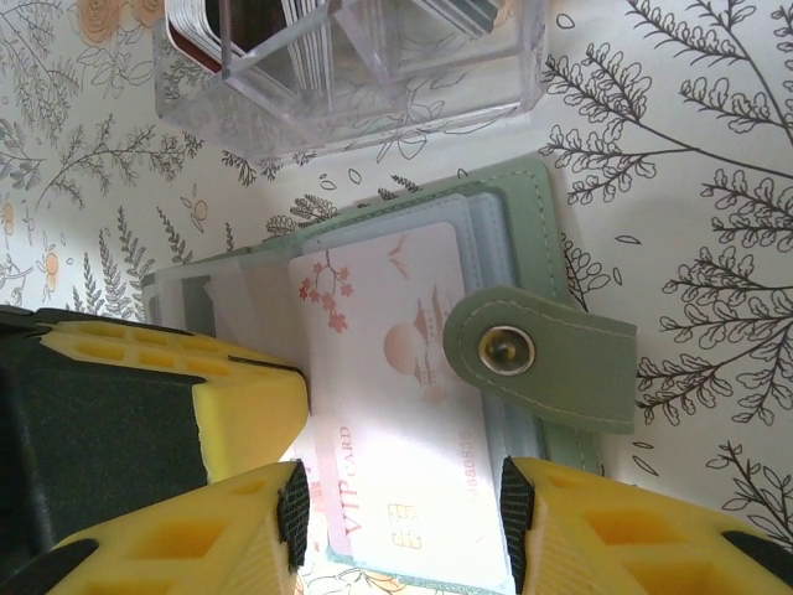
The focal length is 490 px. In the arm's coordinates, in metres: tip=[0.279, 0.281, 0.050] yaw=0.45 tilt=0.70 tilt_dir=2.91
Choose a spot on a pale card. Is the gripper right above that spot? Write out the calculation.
Pale card: pixel (397, 409)
Where the gripper would land: (477, 436)
Error right in the picture ≈ -0.022 m
Error up in the picture ≈ 0.004 m
Picture right, in the arm's axes = (cos(yaw), sin(yaw)) = (cos(0.45), sin(0.45)) = (0.900, 0.435)
Picture up, in the arm's axes = (-sin(yaw), cos(yaw)) = (-0.435, 0.900)
Move = error right × picture right + error up × picture up = -0.022 × (0.900, 0.435) + 0.004 × (-0.435, 0.900) = (-0.022, -0.006) m
Goal = tip + move = (0.279, 0.281) + (-0.022, -0.006) = (0.257, 0.275) m
Length of the move = √((-0.022)² + (-0.006)²) = 0.023 m
Lined up (within 0.02 m)? 0.023 ≥ 0.02, so no
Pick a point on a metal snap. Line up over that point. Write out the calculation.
Metal snap: pixel (502, 350)
Where the gripper would land: (477, 436)
Error right in the picture ≈ 0.011 m
Error up in the picture ≈ 0.023 m
Picture right, in the arm's axes = (cos(yaw), sin(yaw)) = (cos(0.45), sin(0.45)) = (0.900, 0.435)
Picture up, in the arm's axes = (-sin(yaw), cos(yaw)) = (-0.435, 0.900)
Move = error right × picture right + error up × picture up = 0.011 × (0.900, 0.435) + 0.023 × (-0.435, 0.900) = (0.000, 0.025) m
Goal = tip + move = (0.279, 0.281) + (0.000, 0.025) = (0.279, 0.306) m
Length of the move = √(0.000² + 0.025²) = 0.025 m
Already lined up (within 0.02 m)? 0.025 ≥ 0.02, so no
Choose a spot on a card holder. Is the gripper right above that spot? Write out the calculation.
Card holder: pixel (533, 223)
Where the gripper would land: (477, 436)
Error right in the picture ≈ 0.014 m
Error up in the picture ≈ 0.052 m
Picture right, in the arm's axes = (cos(yaw), sin(yaw)) = (cos(0.45), sin(0.45)) = (0.900, 0.435)
Picture up, in the arm's axes = (-sin(yaw), cos(yaw)) = (-0.435, 0.900)
Move = error right × picture right + error up × picture up = 0.014 × (0.900, 0.435) + 0.052 × (-0.435, 0.900) = (-0.010, 0.053) m
Goal = tip + move = (0.279, 0.281) + (-0.010, 0.053) = (0.269, 0.334) m
Length of the move = √((-0.010)² + 0.053²) = 0.054 m
Lined up (within 0.02 m)? 0.054 ≥ 0.02, so no
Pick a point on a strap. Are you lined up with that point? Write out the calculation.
Strap: pixel (558, 366)
Where the gripper would land: (477, 436)
Error right in the picture ≈ 0.022 m
Error up in the picture ≈ 0.020 m
Picture right, in the arm's axes = (cos(yaw), sin(yaw)) = (cos(0.45), sin(0.45)) = (0.900, 0.435)
Picture up, in the arm's axes = (-sin(yaw), cos(yaw)) = (-0.435, 0.900)
Move = error right × picture right + error up × picture up = 0.022 × (0.900, 0.435) + 0.020 × (-0.435, 0.900) = (0.011, 0.028) m
Goal = tip + move = (0.279, 0.281) + (0.011, 0.028) = (0.290, 0.309) m
Length of the move = √(0.011² + 0.028²) = 0.030 m
Lined up (within 0.02 m)? 0.030 ≥ 0.02, so no
